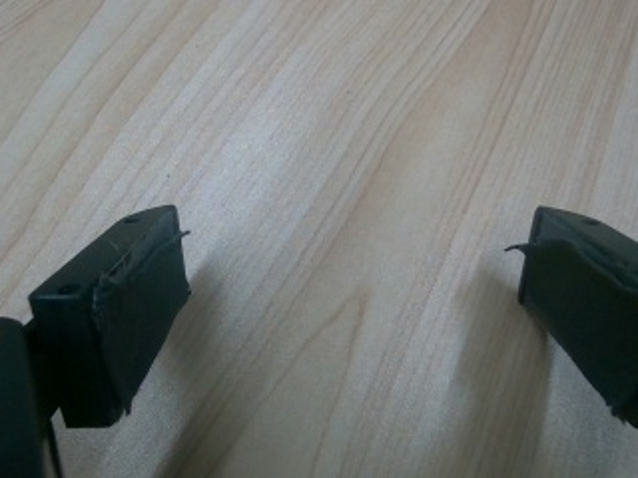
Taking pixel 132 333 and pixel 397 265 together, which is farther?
pixel 397 265

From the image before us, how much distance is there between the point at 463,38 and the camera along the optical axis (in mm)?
137

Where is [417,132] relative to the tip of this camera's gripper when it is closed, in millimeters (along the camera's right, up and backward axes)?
(17, 32, -10)

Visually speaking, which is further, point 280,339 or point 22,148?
point 22,148

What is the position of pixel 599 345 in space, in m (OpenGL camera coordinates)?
(0.045, -0.017, -0.069)

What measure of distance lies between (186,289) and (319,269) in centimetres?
3.2

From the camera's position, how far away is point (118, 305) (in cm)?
6.5

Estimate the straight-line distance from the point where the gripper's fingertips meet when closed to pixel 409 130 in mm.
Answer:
37

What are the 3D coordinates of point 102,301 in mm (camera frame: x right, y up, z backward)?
(-31, -9, -61)

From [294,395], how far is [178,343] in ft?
0.093

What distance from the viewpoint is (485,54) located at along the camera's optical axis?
134mm

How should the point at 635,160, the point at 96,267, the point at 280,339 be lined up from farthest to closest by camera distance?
1. the point at 635,160
2. the point at 280,339
3. the point at 96,267

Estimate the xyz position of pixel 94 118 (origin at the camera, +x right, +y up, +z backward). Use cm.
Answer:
(-6.4, 3.5, -12.4)

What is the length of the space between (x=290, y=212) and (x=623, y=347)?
0.244ft

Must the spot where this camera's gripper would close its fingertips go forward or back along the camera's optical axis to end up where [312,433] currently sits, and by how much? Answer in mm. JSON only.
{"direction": "back", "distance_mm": 22}

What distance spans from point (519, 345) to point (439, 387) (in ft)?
0.069

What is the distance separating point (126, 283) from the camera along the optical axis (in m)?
0.068

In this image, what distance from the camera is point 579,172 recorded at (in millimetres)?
116

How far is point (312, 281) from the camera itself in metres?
0.103

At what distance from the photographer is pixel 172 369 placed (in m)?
0.095

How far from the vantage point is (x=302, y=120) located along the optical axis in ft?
0.404

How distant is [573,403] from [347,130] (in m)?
0.086

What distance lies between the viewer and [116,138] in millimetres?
121

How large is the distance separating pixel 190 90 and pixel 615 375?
12.3 centimetres

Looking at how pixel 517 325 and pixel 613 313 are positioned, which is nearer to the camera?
pixel 613 313

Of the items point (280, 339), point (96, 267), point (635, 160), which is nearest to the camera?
point (96, 267)

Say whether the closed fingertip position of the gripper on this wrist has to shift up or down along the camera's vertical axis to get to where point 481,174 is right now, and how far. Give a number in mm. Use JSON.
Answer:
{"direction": "up", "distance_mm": 19}
